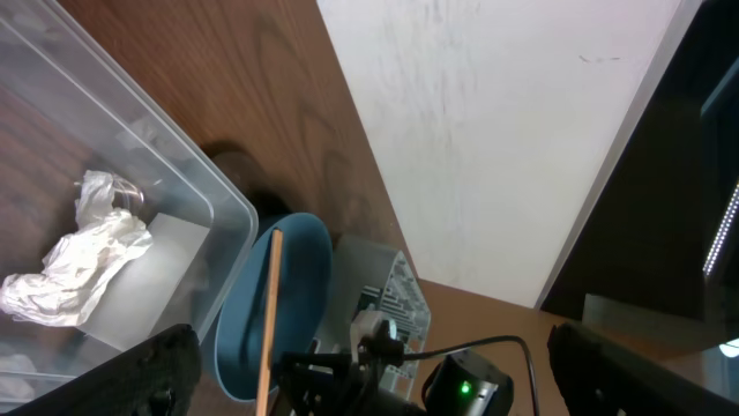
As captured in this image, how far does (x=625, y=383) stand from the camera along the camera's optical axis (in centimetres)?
6.8

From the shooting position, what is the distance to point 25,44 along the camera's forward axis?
15.5cm

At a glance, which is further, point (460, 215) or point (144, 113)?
point (460, 215)

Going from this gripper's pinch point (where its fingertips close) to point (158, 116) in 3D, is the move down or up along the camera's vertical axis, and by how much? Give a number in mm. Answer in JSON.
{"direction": "up", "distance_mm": 78}

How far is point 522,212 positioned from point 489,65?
335 millimetres

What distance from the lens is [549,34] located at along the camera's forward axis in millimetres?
380

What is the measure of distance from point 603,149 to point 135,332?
0.545 meters

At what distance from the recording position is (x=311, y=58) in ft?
1.467

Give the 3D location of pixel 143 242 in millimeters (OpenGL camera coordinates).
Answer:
(-148, -21, -241)

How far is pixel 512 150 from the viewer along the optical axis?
1.806 ft

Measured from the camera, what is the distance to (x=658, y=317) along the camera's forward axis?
1013 millimetres

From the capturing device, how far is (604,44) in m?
0.370

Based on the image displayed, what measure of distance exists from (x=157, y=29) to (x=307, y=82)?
19.8cm

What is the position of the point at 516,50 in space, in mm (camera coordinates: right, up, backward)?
(157, 173, -406)

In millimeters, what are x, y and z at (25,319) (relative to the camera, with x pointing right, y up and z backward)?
(-206, -66, -221)

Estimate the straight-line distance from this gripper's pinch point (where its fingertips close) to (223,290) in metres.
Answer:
0.178

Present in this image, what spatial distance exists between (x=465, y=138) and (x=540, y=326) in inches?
30.31

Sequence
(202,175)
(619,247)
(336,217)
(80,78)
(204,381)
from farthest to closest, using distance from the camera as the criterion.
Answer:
(619,247) > (336,217) > (204,381) > (202,175) > (80,78)

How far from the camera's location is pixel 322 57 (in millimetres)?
467

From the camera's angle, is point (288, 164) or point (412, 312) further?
point (412, 312)

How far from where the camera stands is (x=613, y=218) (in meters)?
0.642

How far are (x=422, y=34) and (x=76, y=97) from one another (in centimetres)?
34.7

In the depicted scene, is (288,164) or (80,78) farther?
(288,164)

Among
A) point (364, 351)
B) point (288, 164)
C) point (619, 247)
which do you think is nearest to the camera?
point (364, 351)

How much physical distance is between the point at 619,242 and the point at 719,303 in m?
0.344

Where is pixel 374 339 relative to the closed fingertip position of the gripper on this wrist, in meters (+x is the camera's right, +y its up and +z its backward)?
(0.003, -0.086, -0.250)

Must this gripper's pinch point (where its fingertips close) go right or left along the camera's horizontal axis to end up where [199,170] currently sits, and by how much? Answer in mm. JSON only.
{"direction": "left", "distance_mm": 100}
